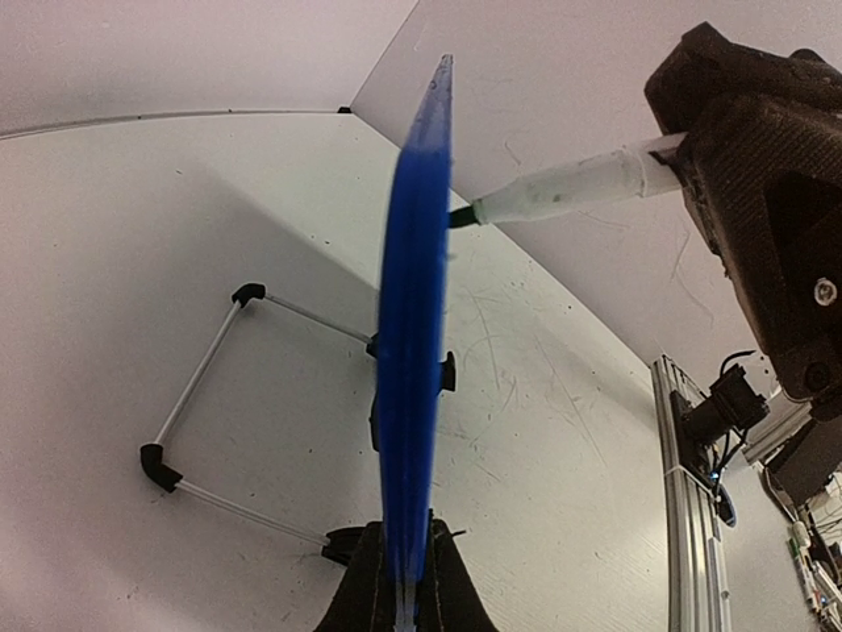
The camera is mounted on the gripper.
Input: In its own camera frame, must the tool tip rise or drop to point straight at the white pen @ (636,170)?
Output: up
Input: does the tool need to go right to center on the white pen @ (636,170)
Write 1 for yes and 0 for no.
Output: 1
